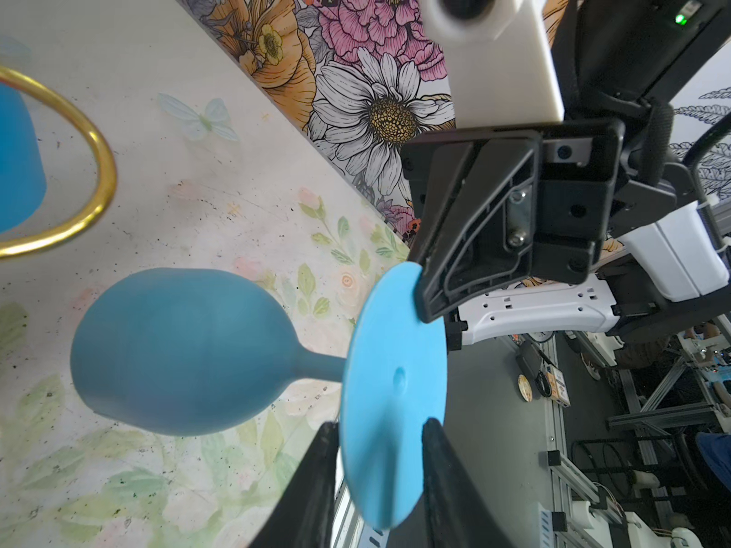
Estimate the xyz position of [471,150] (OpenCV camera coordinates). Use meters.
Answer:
(0.049, -0.053, 0.138)

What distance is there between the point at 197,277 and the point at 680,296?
1.479 ft

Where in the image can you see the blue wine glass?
(181,350)

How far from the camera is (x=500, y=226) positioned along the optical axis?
14.0cm

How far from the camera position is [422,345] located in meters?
0.117

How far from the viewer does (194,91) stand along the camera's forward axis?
0.511 m

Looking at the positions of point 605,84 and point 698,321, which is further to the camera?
point 698,321

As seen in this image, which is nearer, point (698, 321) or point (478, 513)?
point (478, 513)

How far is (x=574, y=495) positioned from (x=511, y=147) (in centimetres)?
86.5

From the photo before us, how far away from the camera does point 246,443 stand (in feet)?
1.148

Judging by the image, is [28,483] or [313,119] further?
[313,119]

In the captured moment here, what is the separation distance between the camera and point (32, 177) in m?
0.190

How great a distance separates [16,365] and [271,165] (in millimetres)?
388

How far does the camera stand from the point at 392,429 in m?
0.098

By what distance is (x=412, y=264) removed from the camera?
0.107m

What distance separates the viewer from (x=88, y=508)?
0.266m

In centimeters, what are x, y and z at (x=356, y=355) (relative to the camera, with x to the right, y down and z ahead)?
(-0.2, 2.0, 8.2)

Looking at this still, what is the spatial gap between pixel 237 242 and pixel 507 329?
1.283 feet
